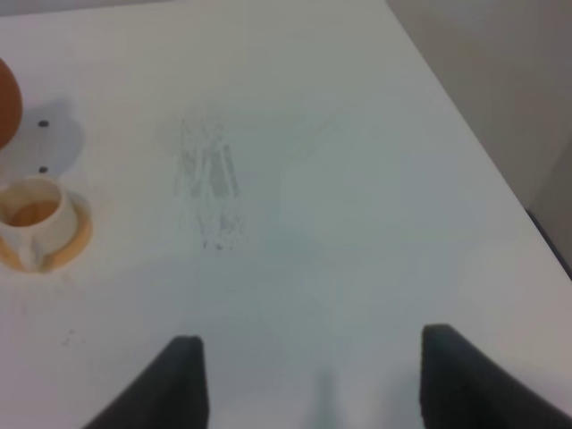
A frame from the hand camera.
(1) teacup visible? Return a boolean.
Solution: true
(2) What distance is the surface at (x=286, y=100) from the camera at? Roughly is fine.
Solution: 54 cm.
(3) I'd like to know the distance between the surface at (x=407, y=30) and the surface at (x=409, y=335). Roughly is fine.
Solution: ~52 cm
